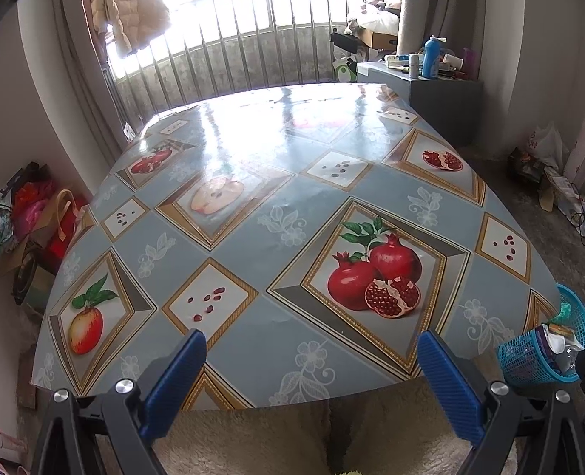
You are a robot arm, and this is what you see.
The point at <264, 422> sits 15.3 cm from the camera.
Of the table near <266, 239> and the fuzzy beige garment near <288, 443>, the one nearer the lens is the fuzzy beige garment.
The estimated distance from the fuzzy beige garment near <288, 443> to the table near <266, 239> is 17.8 cm.
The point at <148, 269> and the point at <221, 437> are 18.0 cm apart.
